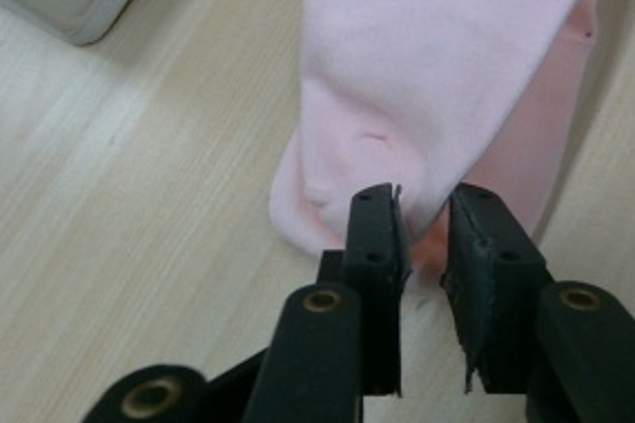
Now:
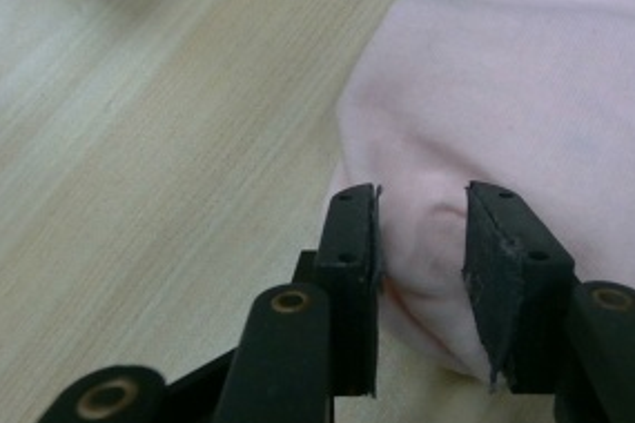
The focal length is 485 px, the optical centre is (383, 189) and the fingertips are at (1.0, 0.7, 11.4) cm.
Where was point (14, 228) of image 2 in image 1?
[49, 245]
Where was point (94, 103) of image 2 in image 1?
[101, 139]
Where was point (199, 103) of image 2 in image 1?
[179, 128]
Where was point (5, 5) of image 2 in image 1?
[32, 71]
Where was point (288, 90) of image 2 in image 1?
[246, 107]
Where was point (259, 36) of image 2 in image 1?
[222, 67]
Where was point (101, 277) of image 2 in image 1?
[114, 275]
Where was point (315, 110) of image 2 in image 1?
[267, 121]
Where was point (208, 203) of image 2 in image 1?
[190, 207]
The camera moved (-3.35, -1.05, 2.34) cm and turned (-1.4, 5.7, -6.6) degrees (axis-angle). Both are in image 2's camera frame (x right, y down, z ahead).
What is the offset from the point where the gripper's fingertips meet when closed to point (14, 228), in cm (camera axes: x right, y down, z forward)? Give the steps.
Same point in image 1: (49, 245)
Lens distortion: small
Without the rotation = (49, 245) rotated by (1.4, -5.7, 6.6) degrees = (-31, 192)
Disparity in x = -31 - 14 = -45 px
Pixels from centre = -31 - 383 = -414 px
Depth = (focal length * move right - pixels from centre * move ahead) / disparity = (485 * (-3.35) - (-414) * 2.34) / (-45) = (-1624.75 - (-968.76)) / (-45) = -655.99 / (-45) = 14.6 cm
Right of the camera: about -11.3 cm
Down from the camera: about 1.2 cm
From the fingertips = (right, down, depth) - fingertips = (-11.3, 1.2, 14.6) - (1.0, 0.7, 11.4) = (-12.3, 0.5, 3.2) cm
Would closing now pinch that exact spot? no
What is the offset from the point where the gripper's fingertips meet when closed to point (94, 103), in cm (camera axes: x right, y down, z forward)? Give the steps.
Same point in image 1: (101, 139)
Lens distortion: small
Without the rotation = (101, 139) rotated by (1.4, -5.7, 6.6) degrees = (40, 86)
Disparity in x = 40 - 94 = -54 px
Pixels from centre = 40 - 383 = -343 px
Depth = (focal length * move right - pixels from centre * move ahead) / disparity = (485 * (-3.35) - (-343) * 2.34) / (-54) = (-1624.75 - (-802.62)) / (-54) = -822.13 / (-54) = 15.2 cm
Right of the camera = (x - centre x) * depth / focal length = (94 - 383) * 15.2 / 485 = -9.1 cm
Down from the camera = (y - centre y) * depth / focal length = (103 - 189) * 15.2 / 485 = -2.7 cm
From the fingertips = (right, down, depth) - fingertips = (-9.1, -2.7, 15.2) - (1.0, 0.7, 11.4) = (-10.1, -3.4, 3.8) cm
Would closing now pinch that exact spot? no
